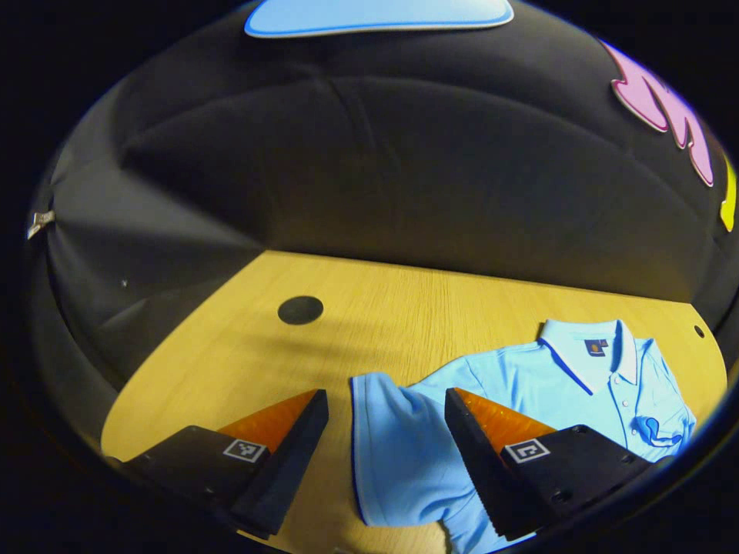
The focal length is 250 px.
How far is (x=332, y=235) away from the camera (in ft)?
1.023

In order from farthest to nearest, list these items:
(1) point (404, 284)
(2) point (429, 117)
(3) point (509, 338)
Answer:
1. (1) point (404, 284)
2. (3) point (509, 338)
3. (2) point (429, 117)

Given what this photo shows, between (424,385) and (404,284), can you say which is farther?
(404,284)

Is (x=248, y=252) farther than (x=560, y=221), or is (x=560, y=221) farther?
(x=248, y=252)

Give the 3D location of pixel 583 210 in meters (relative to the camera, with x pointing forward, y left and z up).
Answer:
(0.191, -0.240, 0.089)

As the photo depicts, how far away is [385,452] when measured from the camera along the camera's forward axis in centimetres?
13.7

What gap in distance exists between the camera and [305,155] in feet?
0.723

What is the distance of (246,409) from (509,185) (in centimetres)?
34.6

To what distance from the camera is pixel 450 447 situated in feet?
0.444

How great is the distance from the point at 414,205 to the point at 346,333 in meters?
0.170

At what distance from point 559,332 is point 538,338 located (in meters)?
0.032

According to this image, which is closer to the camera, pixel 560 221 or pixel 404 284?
pixel 560 221

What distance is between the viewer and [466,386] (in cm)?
18.8

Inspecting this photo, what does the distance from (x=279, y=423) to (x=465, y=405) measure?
102 millimetres

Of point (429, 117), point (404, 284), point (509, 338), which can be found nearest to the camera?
point (429, 117)

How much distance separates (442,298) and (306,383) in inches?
7.50

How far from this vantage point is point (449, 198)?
236 millimetres

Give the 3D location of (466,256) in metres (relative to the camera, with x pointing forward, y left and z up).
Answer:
(0.303, -0.126, 0.031)

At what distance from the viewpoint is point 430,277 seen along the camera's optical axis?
326 millimetres

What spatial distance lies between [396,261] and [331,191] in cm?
14.2

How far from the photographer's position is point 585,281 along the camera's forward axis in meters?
0.279

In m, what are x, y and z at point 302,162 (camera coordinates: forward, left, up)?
(0.228, 0.072, 0.136)

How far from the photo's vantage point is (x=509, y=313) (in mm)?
267
